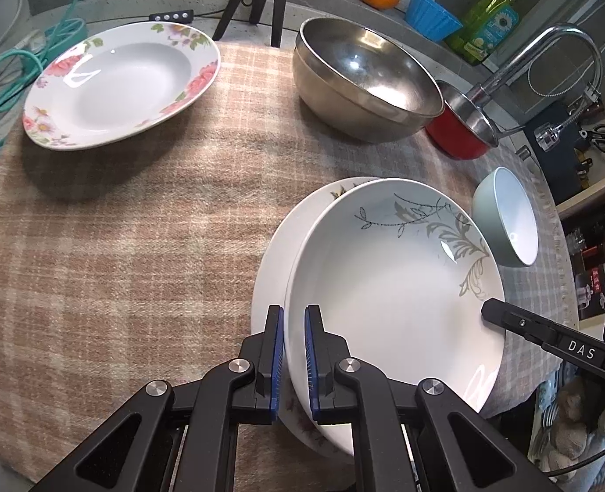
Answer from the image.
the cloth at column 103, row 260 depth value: 5.3 inches
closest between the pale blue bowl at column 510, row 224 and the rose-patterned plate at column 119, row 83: The rose-patterned plate
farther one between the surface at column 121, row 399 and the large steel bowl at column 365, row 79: The large steel bowl at column 365, row 79
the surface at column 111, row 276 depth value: 5.3 inches
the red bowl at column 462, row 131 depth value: 9.4 inches
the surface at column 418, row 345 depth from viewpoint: 6.5 inches
